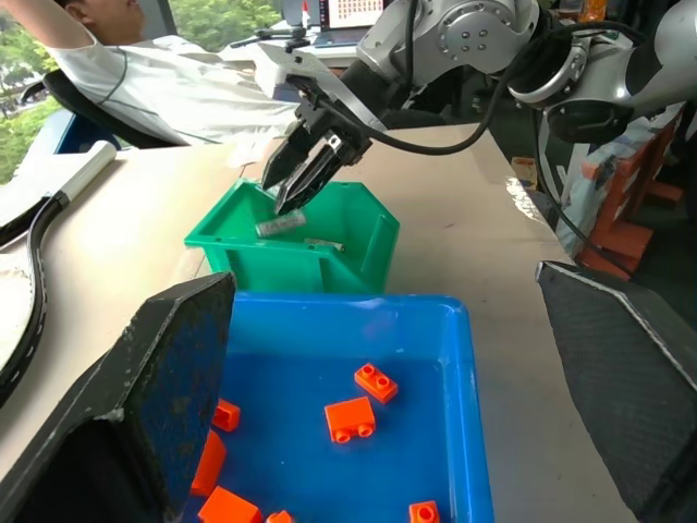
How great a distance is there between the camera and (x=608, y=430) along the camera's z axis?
74mm

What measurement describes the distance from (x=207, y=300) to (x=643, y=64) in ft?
1.222

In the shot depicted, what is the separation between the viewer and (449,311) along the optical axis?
0.292 metres

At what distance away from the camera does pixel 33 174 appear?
65.9cm

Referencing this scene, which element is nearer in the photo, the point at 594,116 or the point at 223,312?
the point at 223,312

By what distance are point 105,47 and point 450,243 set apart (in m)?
0.920

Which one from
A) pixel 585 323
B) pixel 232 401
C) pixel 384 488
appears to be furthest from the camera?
pixel 232 401

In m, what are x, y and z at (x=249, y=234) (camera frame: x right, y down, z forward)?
(-0.101, -0.029, 0.445)

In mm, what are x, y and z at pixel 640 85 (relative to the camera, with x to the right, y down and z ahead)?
(222, -135, 322)

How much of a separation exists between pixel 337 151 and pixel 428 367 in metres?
0.179

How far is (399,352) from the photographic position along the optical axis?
32.3cm

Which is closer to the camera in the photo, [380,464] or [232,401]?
[380,464]

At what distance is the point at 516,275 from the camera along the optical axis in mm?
404

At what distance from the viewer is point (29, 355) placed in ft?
1.194

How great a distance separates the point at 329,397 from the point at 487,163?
408 millimetres

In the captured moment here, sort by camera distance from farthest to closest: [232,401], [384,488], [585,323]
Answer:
[232,401] > [384,488] > [585,323]

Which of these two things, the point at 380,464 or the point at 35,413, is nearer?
the point at 380,464

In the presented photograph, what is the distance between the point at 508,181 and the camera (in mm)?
538

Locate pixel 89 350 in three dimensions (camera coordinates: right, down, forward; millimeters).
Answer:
(-226, 77, 374)

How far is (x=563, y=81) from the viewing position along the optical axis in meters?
0.340

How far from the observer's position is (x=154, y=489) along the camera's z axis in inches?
2.48

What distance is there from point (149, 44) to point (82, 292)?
81.5cm

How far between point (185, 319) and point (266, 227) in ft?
1.206
